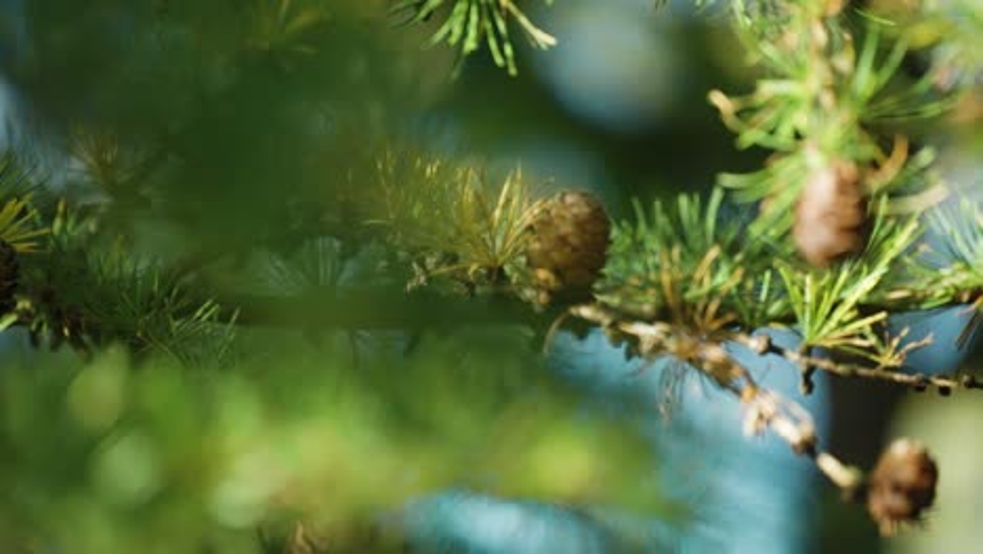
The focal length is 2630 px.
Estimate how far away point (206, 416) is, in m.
0.595
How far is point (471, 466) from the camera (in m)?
0.693
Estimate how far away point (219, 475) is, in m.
0.586
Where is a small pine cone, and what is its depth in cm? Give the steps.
Location: (568, 246)
Endpoints: (547, 303), (580, 194)
Size in the image = sqrt((580 - 547)^2 + (303 - 194)^2) = 114 px
Physical size: about 3.1 cm
Distance from the camera = focal length * physical size / size in the image = 2630 * 3.1 / 114 = 71.5 cm
